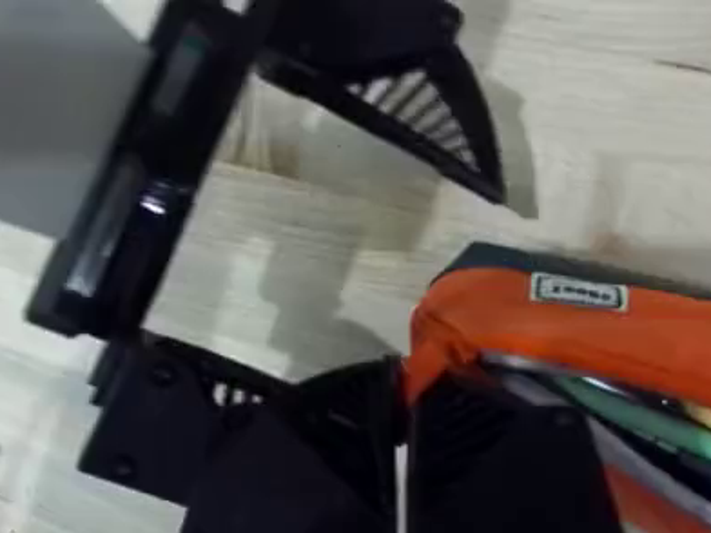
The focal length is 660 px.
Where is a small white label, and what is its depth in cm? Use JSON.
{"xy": [557, 289], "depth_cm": 24.8}
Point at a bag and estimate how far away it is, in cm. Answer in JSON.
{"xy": [653, 334], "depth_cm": 22.9}
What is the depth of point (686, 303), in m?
0.241
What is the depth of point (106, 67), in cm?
16.0
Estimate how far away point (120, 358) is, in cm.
19.6
